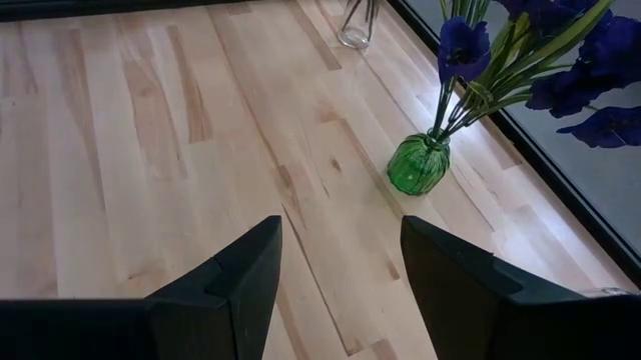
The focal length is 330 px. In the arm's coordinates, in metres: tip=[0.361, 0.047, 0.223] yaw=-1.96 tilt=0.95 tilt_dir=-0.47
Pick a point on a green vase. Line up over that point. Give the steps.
Green vase: pixel (419, 163)
Where the gripper would land: (301, 333)
Error right in the image ~ 0.126 m
Error up in the image ~ 0.174 m
Image right, in the arm's axes = (cos(yaw), sin(yaw)) = (cos(-1.96), sin(-1.96)) = (-0.379, -0.925)
Image up, in the arm's axes = (-sin(yaw), cos(yaw)) = (0.925, -0.379)
Move = error right * image right + error up * image up = 0.126 * (-0.379, -0.925) + 0.174 * (0.925, -0.379) = (0.113, -0.182) m
Goal = tip + move = (0.361, 0.047) + (0.113, -0.182) = (0.474, -0.135) m
Length of the move = sqrt(0.113**2 + (-0.182)**2) = 0.214 m
Lined up before the move (within 0.02 m)? 0.214 >= 0.02, so no
